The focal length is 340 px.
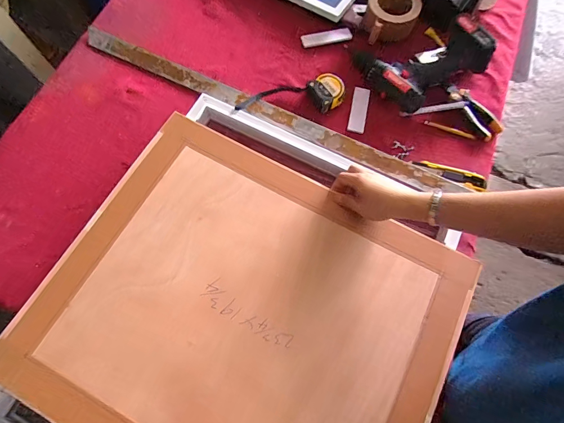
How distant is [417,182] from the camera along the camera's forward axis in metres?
0.655

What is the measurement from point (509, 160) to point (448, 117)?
1.117 metres

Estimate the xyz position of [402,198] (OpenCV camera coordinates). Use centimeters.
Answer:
(17.4, -1.8, 49.8)

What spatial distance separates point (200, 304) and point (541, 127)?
1854mm

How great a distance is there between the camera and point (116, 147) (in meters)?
0.668

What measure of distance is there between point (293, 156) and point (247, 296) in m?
0.282

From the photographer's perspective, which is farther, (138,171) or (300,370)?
(138,171)

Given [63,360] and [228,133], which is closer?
[63,360]

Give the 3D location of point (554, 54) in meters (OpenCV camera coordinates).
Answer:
(1.444, -0.833, 1.820)

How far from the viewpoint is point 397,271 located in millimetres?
556

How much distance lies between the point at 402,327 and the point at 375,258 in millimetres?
111

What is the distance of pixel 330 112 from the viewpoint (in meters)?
0.696

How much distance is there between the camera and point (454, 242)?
1.856 ft

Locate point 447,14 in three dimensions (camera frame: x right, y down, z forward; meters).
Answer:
(0.365, -0.433, 0.757)

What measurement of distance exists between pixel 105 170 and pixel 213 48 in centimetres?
35.4

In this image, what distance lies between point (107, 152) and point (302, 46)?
1.526ft

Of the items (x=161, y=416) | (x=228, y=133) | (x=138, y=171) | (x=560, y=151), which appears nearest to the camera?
(x=161, y=416)

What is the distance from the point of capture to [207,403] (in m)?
0.480

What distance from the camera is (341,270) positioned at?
55.4 centimetres

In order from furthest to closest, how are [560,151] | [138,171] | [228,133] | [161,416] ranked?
[560,151]
[228,133]
[138,171]
[161,416]

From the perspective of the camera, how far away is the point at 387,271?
0.556 metres

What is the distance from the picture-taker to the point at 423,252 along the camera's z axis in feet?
1.851

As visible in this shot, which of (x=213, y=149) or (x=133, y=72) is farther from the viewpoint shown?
(x=133, y=72)
